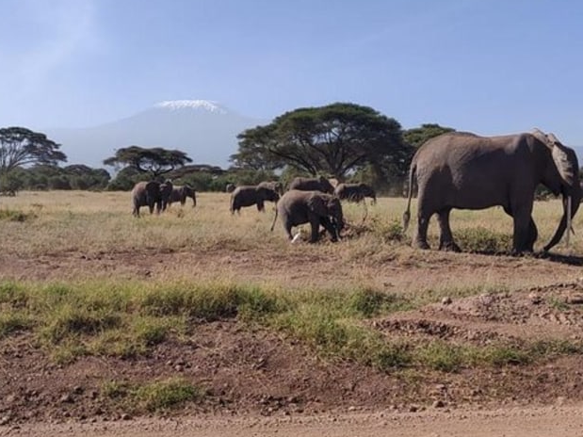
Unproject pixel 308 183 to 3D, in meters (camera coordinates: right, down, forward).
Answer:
(0.57, -1.18, 24.92)

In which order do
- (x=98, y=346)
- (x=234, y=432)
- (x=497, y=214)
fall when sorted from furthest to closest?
(x=497, y=214) → (x=98, y=346) → (x=234, y=432)

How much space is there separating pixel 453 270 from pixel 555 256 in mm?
2637

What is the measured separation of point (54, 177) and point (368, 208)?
141 feet

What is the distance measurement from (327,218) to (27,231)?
6944 millimetres

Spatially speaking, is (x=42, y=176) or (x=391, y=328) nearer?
(x=391, y=328)

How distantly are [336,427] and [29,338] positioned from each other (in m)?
3.15

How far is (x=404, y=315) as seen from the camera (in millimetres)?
7880

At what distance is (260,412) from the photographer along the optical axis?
18.3 feet

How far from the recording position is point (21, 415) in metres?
5.58

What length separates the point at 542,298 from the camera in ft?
26.6

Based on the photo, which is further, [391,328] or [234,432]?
[391,328]

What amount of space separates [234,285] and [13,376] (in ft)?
8.85

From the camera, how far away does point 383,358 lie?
6414 mm

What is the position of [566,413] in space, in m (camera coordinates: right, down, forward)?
(2.03, 1.44, 5.41)

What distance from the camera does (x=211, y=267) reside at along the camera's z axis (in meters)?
11.6

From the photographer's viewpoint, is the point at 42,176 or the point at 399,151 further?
the point at 42,176

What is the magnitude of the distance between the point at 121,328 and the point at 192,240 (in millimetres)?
7520

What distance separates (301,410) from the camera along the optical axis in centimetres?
564

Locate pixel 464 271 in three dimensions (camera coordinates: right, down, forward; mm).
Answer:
(2703, 830, 11505)

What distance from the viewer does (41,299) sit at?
7.79 meters

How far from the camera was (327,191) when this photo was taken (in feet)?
89.0

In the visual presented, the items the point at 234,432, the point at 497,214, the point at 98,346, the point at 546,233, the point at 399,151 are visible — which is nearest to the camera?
the point at 234,432
